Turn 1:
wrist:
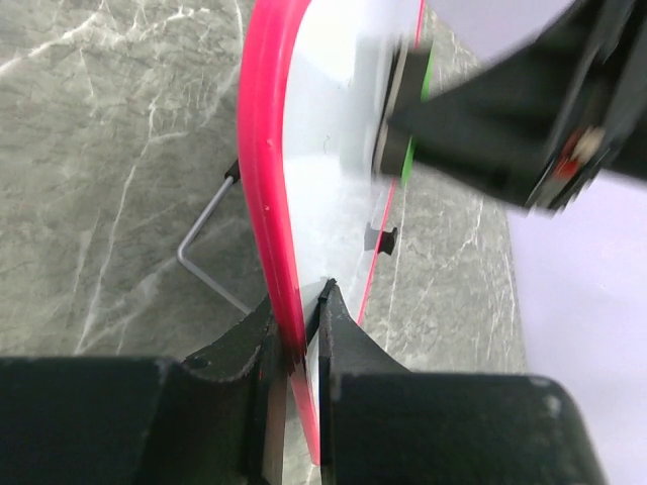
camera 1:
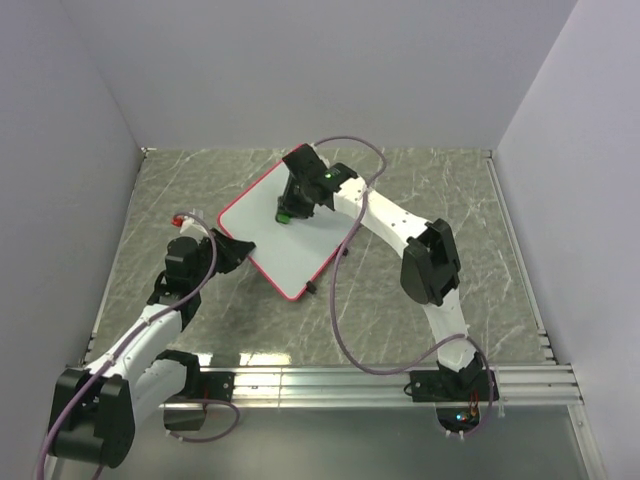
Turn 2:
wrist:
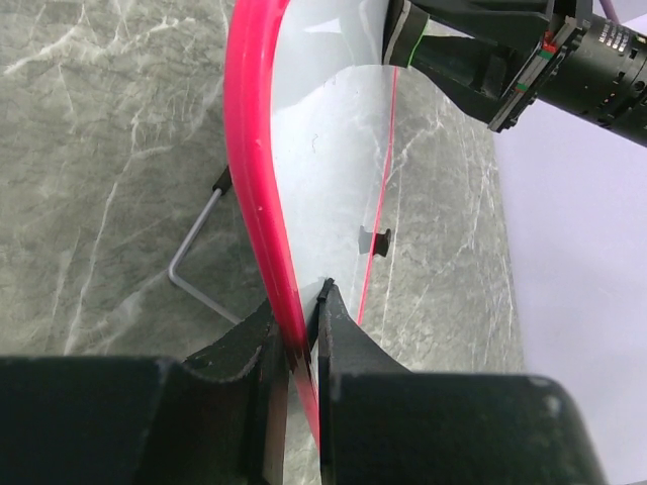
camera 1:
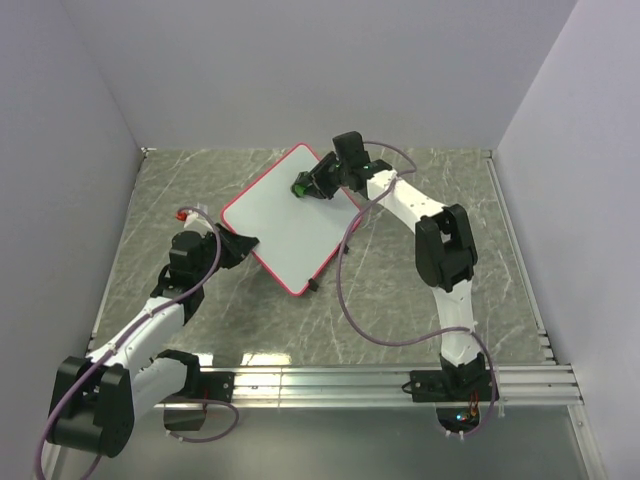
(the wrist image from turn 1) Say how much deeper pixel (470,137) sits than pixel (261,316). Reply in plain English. Something like 7.9 cm.
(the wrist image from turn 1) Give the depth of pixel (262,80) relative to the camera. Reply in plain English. I'd estimate 7.0 cm.
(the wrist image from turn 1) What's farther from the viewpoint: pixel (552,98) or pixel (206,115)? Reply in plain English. My answer is pixel (206,115).
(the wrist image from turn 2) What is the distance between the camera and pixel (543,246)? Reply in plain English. About 76.8 cm.
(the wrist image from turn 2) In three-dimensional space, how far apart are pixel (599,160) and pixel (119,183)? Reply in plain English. Roughly 79.8 cm.
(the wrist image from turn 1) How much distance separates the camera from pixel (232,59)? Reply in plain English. Close to 31.2 cm.
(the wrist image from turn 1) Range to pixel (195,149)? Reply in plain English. About 27.6 cm.
